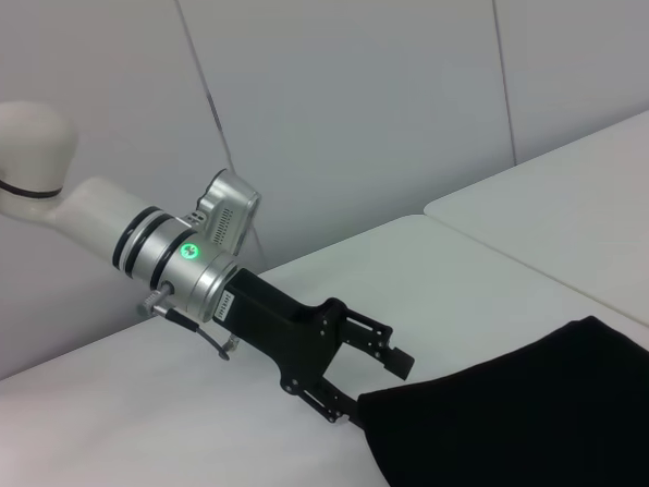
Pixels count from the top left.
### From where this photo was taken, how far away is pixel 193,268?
It's 48.4 cm away.

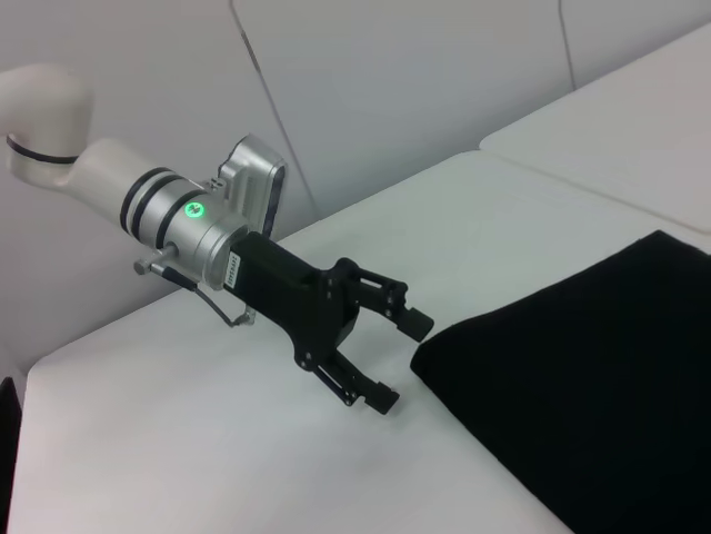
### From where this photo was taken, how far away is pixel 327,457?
It's 48.0 cm away.

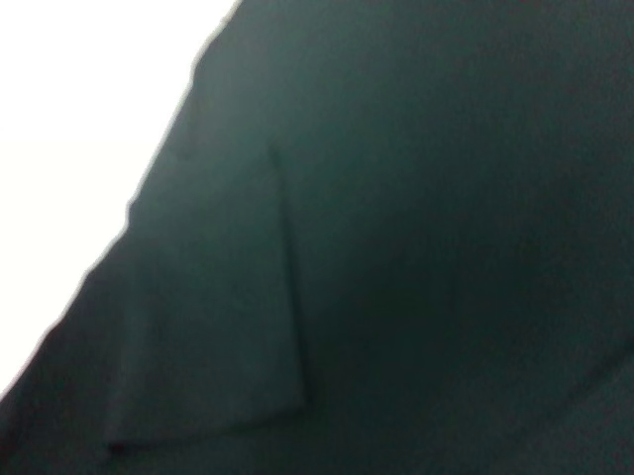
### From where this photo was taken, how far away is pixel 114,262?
It's 40.3 cm away.

